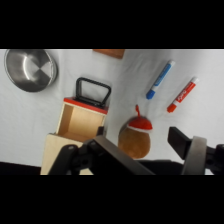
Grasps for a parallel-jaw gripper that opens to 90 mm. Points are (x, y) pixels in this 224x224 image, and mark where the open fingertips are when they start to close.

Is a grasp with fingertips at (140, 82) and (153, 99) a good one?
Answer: No

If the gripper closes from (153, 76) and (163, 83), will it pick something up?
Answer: Yes

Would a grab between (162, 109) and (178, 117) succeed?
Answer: No

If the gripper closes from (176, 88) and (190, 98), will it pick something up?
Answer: Yes

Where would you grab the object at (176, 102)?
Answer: [[176, 91], [186, 99]]

